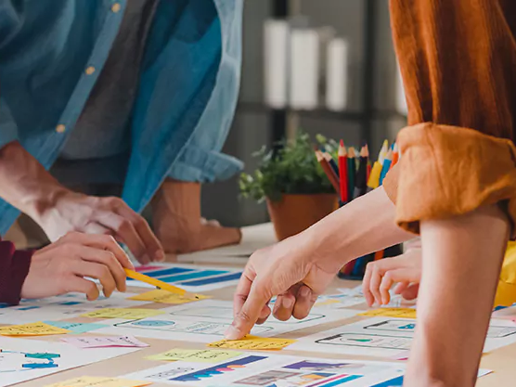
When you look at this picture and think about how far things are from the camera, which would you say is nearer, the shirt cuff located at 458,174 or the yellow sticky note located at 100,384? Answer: The shirt cuff is closer to the camera.
